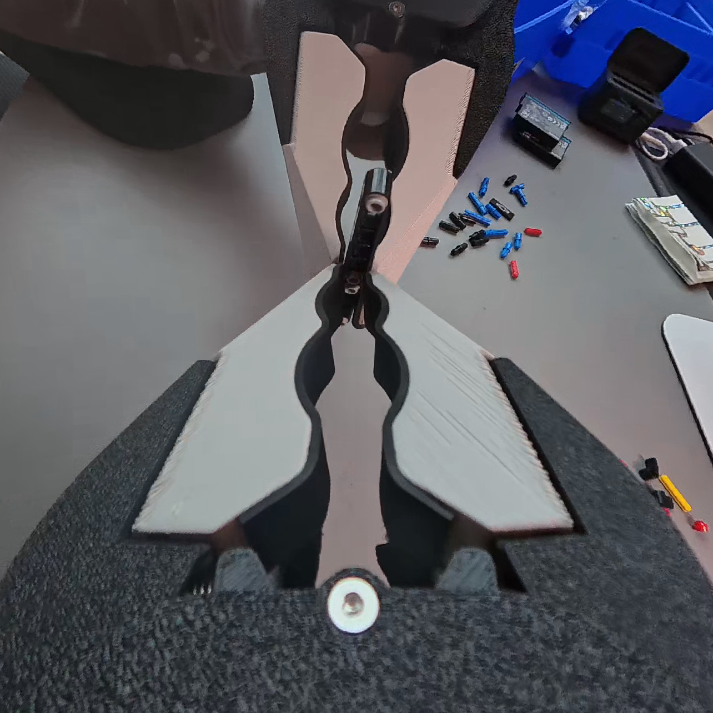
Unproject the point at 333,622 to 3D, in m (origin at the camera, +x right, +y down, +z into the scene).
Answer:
(-0.003, 0.029, 0.054)

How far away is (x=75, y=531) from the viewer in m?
0.066

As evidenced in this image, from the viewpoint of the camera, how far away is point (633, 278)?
39.0cm

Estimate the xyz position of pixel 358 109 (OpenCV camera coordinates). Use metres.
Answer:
(0.001, -0.091, 0.156)

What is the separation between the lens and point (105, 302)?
0.750 ft

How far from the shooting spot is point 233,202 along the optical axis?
283 millimetres

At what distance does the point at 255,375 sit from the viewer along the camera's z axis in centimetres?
9.2

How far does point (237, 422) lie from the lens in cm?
8.2

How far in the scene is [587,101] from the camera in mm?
489

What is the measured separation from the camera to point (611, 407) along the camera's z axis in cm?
31.2

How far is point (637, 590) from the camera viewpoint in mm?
60

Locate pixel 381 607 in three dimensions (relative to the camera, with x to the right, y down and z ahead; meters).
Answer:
(0.003, 0.028, 0.055)
